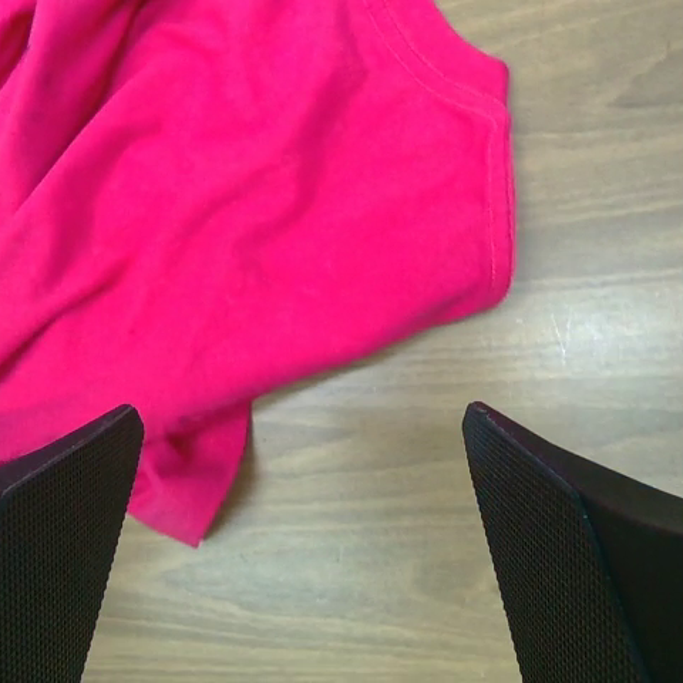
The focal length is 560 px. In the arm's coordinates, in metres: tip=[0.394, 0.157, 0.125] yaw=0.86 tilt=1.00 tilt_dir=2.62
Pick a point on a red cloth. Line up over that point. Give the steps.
Red cloth: at (211, 199)
Where the gripper would land: (374, 410)
Error right in the picture ≈ -0.069 m
Error up in the picture ≈ 0.097 m
Picture right, in the arm's axes = (cos(yaw), sin(yaw)) = (cos(0.86), sin(0.86)) = (0.652, 0.758)
Picture up, in the arm's axes = (-sin(yaw), cos(yaw)) = (-0.758, 0.652)
Move = error right × picture right + error up × picture up = -0.069 × (0.652, 0.758) + 0.097 × (-0.758, 0.652) = (-0.119, 0.011) m
New position = tip + move = (0.394, 0.157) + (-0.119, 0.011) = (0.275, 0.168) m
Distance to move = √((-0.119)² + 0.011²) = 0.120 m
Lined up to begin with (within 0.02 m)? 0.120 ≥ 0.02, so no
